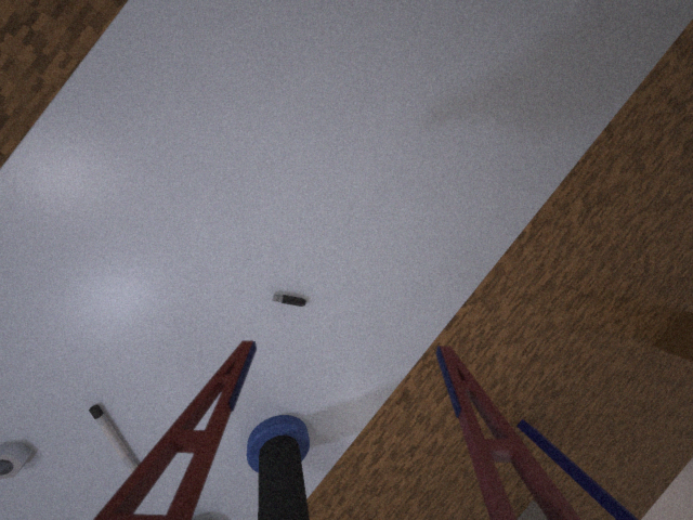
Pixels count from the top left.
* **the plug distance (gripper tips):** 26.5 cm.
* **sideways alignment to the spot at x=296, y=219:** 6.8 cm left.
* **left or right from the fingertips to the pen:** Left.
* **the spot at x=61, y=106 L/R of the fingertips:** Left.
